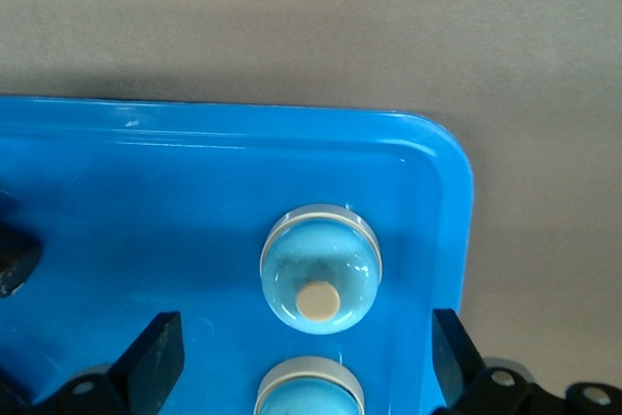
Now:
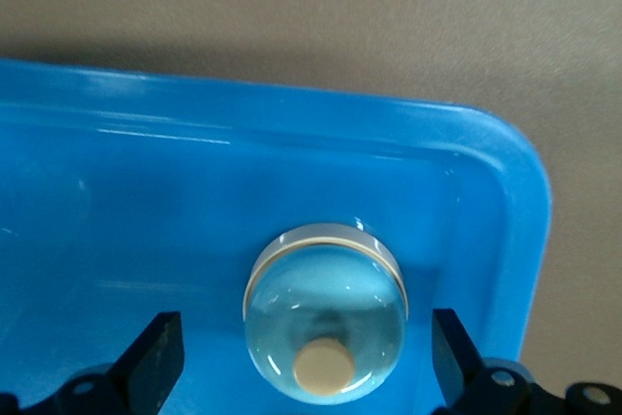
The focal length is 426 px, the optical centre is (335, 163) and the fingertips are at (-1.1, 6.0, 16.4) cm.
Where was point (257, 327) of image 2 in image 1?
[270, 279]
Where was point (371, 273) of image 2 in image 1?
[351, 237]
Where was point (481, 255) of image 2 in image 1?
[429, 219]
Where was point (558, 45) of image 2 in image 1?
[480, 63]
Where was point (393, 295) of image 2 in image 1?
[367, 251]
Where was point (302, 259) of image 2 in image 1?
[300, 229]
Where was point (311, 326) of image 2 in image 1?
[308, 273]
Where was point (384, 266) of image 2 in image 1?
[362, 232]
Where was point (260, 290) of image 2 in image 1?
[271, 252]
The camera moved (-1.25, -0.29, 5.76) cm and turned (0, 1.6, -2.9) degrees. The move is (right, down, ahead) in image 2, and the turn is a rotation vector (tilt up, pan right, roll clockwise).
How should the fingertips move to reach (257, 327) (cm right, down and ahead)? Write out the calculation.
Match in image 1: (270, 279)
Lens distortion: small
Corrected for the turn = (270, 279) rotated by (0, -1.6, 2.9) degrees = (252, 276)
Shift in y = 276 - 327 = -51 px
Pixels from centre = 276 - 163 = 113 px
Depth = (focal length × move down - pixels from centre × move ahead) / shift = (426 × (-0.29) - 113 × 5.76) / (-51) = (-123.54 - 650.88) / (-51) = -774.42 / (-51) = 15.2 cm
Right of the camera = (x - centre x) × depth / focal length = (257 - 335) × 15.2 / 426 = -2.8 cm
Down from the camera = (y - centre y) × depth / focal length = (327 - 163) × 15.2 / 426 = 5.9 cm
Offset = (right, down, depth) - fingertips = (-2.8, 5.9, 15.2) - (-1.1, 6.0, 16.4) = (-1.7, -0.1, -1.2) cm
Would the fingertips close on that exact spot? yes
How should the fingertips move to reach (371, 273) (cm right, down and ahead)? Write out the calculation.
Match in image 1: (351, 237)
Lens distortion: small
Corrected for the turn = (351, 237) rotated by (0, -1.6, 2.9) degrees = (335, 237)
Shift in x = 335 - 371 = -36 px
Pixels from centre = 335 - 335 = 0 px
Depth = (focal length × move right - pixels from centre × move ahead) / shift = (426 × (-1.25) - 0 × 5.76) / (-36) = (-532.5 - 0) / (-36) = -532.5 / (-36) = 14.8 cm
Right of the camera = (x - centre x) × depth / focal length = (371 - 335) × 14.8 / 426 = 1.3 cm
Down from the camera = (y - centre y) × depth / focal length = (273 - 163) × 14.8 / 426 = 3.8 cm
Offset = (right, down, depth) - fingertips = (1.3, 3.8, 14.8) - (-1.1, 6.0, 16.4) = (2.4, -2.2, -1.6) cm
Would the fingertips close on that exact spot? no
